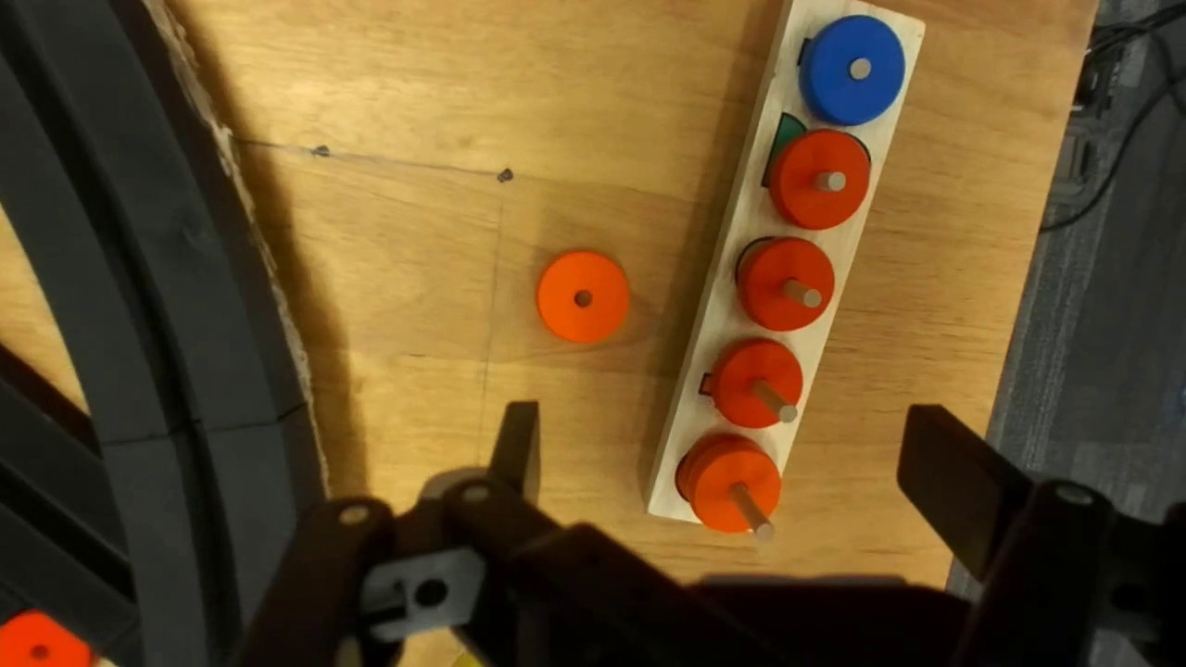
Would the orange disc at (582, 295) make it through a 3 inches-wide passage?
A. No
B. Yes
B
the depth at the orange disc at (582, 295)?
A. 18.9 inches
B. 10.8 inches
B
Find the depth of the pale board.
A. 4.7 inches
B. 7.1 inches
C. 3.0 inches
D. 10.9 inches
D
